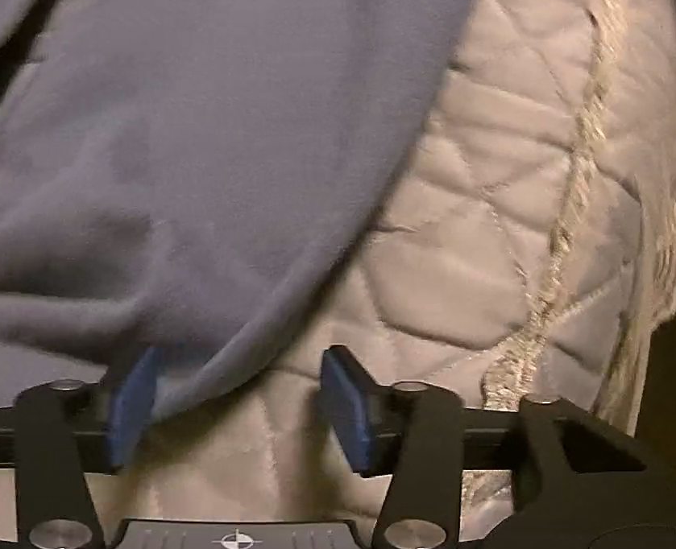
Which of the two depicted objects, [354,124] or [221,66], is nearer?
[354,124]

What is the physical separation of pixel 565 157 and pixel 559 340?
6.1 cm

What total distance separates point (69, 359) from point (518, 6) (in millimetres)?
210

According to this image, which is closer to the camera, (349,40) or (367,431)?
(367,431)

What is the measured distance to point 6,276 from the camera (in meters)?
0.214

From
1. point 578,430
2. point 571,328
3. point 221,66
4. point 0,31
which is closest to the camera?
point 578,430

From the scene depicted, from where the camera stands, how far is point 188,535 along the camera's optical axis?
0.214ft

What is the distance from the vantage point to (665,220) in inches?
8.30

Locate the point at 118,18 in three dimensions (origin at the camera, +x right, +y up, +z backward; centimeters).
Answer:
(-10.3, 12.3, -25.8)

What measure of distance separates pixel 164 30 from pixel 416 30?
0.115m

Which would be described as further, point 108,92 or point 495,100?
point 108,92

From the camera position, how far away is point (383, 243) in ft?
0.647

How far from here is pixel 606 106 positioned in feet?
0.643

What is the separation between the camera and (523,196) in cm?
19.0

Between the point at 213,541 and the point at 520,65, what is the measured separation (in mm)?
191

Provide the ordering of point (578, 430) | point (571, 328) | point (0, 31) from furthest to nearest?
point (0, 31) > point (571, 328) > point (578, 430)

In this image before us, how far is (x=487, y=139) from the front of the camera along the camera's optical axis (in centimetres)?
19.8

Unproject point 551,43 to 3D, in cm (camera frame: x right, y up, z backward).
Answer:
(8.2, 8.2, -20.2)

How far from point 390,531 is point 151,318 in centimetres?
14.3

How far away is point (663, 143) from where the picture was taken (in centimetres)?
20.5

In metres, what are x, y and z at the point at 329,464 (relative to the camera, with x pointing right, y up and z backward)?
(-0.001, -0.059, -0.182)

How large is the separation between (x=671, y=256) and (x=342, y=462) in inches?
5.92

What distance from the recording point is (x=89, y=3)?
268 mm
